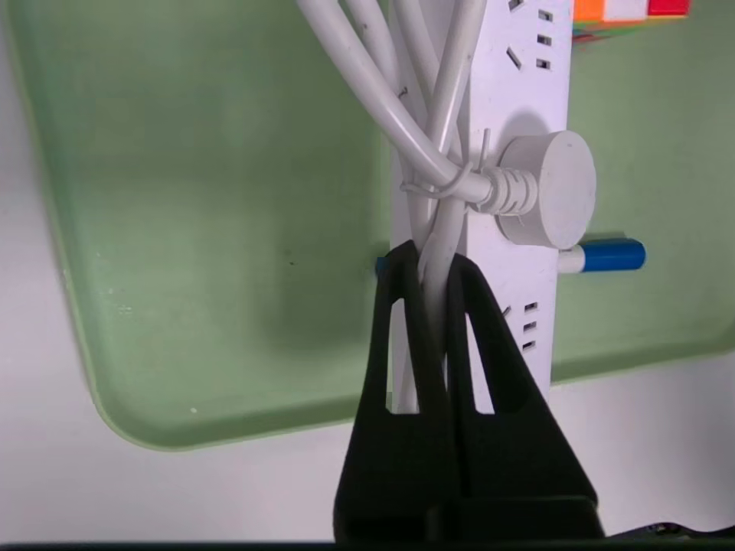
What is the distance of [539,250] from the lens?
0.18 m

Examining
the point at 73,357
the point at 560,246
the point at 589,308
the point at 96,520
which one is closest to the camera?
the point at 560,246

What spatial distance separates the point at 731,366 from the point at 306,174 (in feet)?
1.01

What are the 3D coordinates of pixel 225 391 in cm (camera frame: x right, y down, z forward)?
(-6.8, 5.6, 24.0)

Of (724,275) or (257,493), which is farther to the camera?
(724,275)

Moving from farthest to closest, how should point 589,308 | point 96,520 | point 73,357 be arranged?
point 589,308 → point 96,520 → point 73,357

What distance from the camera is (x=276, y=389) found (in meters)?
0.25

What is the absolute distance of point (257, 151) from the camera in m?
0.21

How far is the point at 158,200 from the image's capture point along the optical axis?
0.21 m

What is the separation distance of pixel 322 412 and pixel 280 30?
17.7cm

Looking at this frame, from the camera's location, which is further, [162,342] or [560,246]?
[162,342]

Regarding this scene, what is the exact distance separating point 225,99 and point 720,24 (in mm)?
253

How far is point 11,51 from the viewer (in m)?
0.19

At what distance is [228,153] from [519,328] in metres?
0.14

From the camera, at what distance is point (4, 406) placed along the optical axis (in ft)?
0.72

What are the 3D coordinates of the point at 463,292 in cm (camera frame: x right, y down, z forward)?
(2.8, 0.5, 14.1)

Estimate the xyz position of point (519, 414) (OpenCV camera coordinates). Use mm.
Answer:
(32, 29, 101)

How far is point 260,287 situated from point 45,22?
0.420 ft

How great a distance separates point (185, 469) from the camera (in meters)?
0.25

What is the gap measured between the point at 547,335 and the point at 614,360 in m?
0.13

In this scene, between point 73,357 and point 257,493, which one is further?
point 257,493

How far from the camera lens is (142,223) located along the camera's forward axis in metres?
0.21

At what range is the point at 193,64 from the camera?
19.9 centimetres
